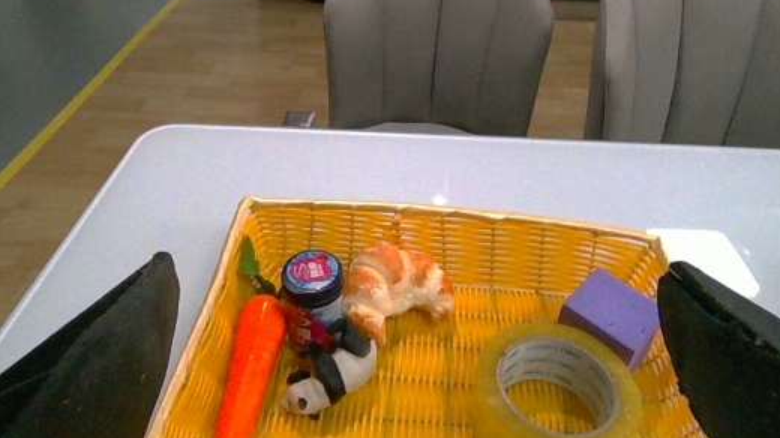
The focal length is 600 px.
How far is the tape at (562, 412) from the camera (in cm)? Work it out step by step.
Actual span ≈ 10.6 cm
Endpoints: (473, 396), (640, 426)
Span in pixels = √((640 − 473)² + (426 − 396)²) = 170 px
Distance = focal length × actual span / span in pixels = 600 × 10.6 / 170 = 37.4 cm
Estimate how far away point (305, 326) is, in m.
0.450
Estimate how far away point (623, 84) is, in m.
0.956
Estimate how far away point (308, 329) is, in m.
0.451
